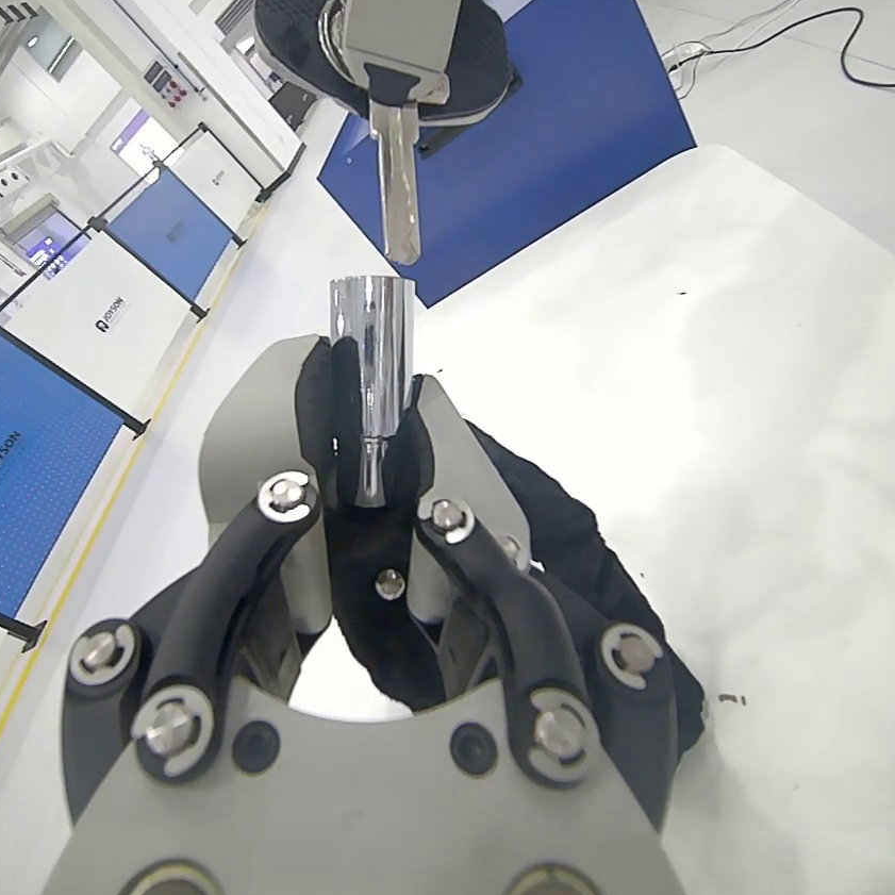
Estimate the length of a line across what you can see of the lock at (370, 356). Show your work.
Physical size: about 5.1 cm
Edge pixels: (367, 505), (372, 276)
Size in the image = sqrt((372 - 367)^2 + (505 - 276)^2) = 229 px
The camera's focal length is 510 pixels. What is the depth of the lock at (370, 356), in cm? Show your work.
Depth = focal length * physical size / size in the image = 510 * 5.1 / 229 = 11.4 cm
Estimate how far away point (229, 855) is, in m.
0.050
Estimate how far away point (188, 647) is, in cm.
6.6
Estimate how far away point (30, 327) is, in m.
3.202
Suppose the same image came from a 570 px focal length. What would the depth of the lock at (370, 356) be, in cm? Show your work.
Depth = focal length * physical size / size in the image = 570 * 5.1 / 229 = 12.7 cm
